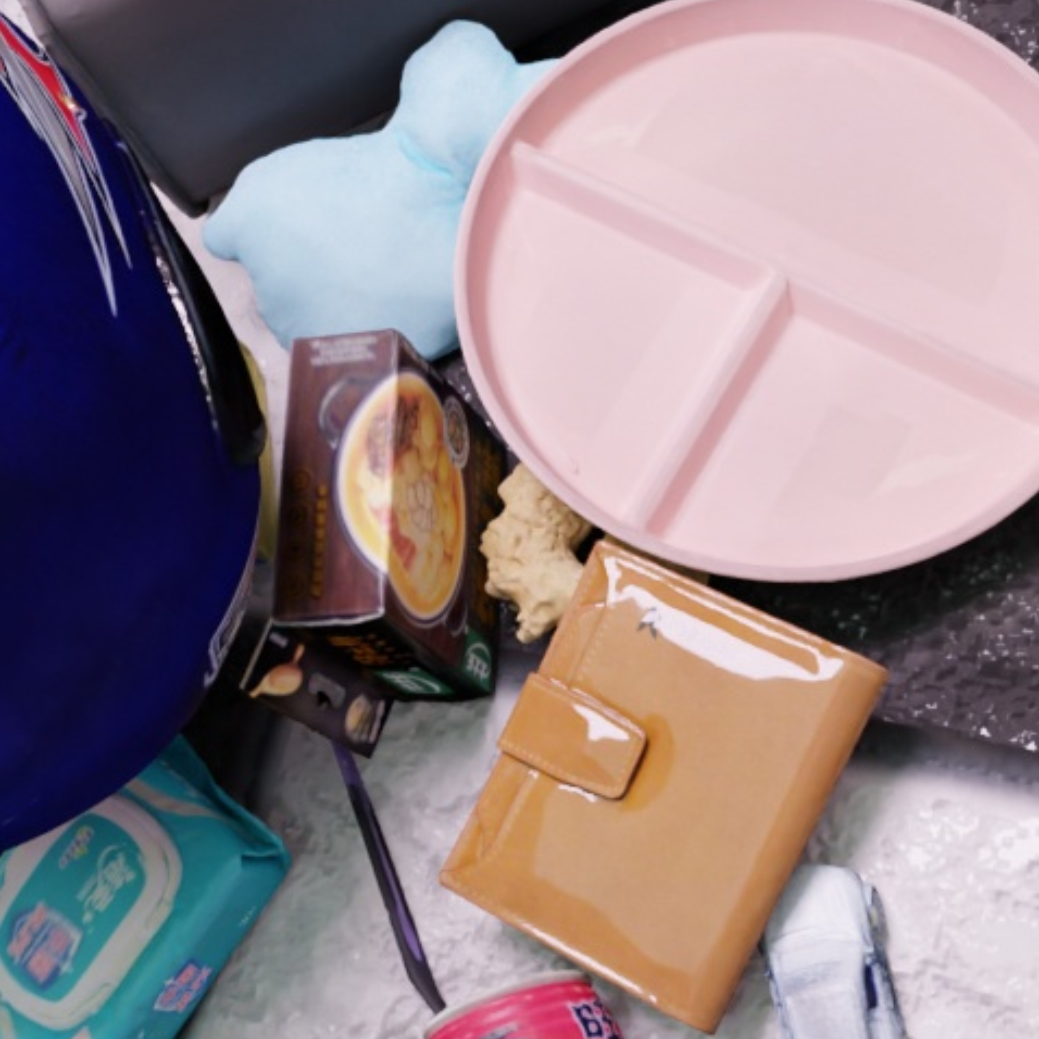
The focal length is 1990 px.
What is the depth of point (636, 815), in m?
0.64
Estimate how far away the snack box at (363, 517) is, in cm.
70.7
